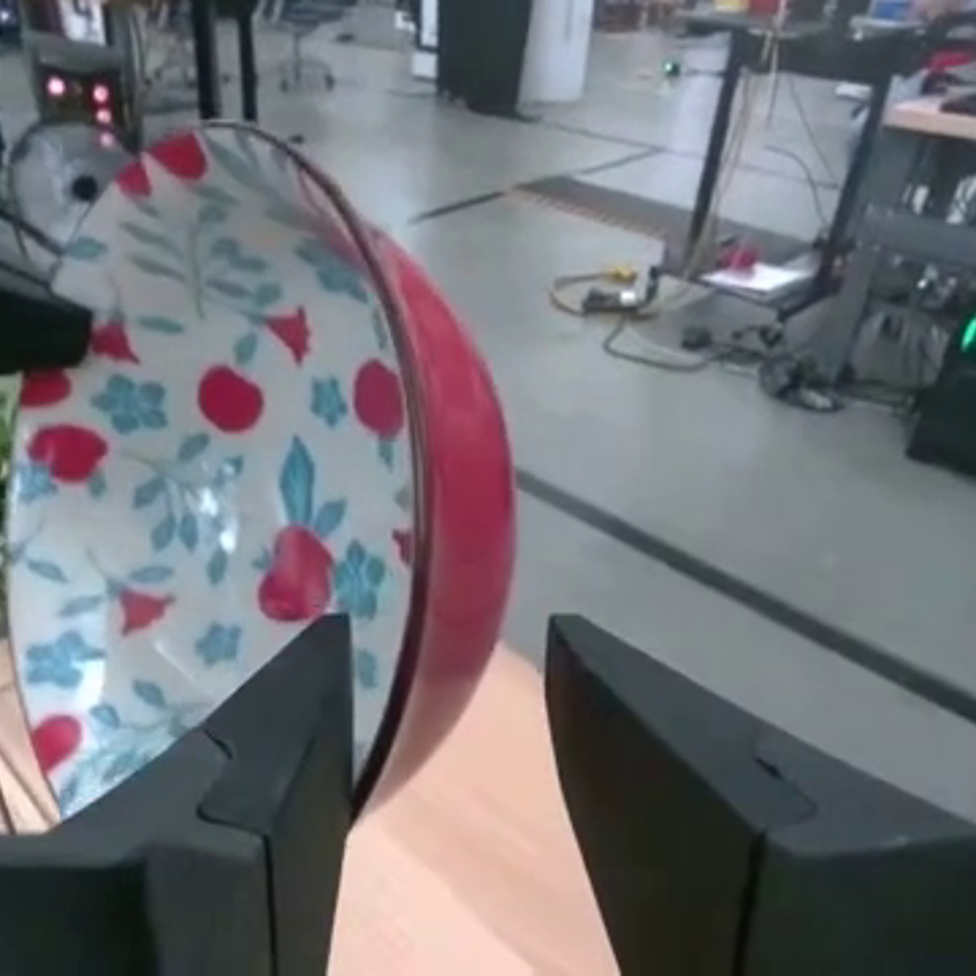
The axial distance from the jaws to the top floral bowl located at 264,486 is 7.0 cm.
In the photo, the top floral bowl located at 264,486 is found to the left of the gripper.
